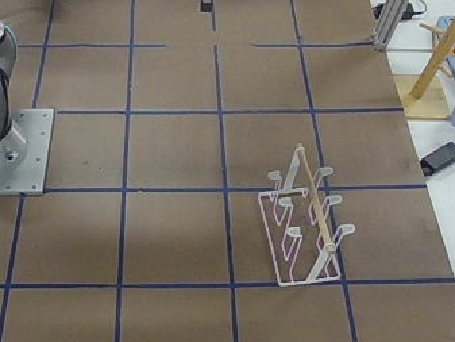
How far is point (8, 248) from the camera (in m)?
1.11
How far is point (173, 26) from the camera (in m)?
1.46
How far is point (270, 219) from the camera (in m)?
1.14
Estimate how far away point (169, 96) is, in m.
1.32
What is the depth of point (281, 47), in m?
1.41
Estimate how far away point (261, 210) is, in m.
1.15
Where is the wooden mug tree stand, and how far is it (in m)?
(419, 96), 1.397 m
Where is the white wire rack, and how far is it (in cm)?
(304, 237), 111.8 cm
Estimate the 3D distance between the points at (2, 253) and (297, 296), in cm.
64.6
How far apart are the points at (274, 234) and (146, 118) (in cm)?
45.0
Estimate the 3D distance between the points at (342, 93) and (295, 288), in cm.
57.7
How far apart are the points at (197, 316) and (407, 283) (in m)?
0.45
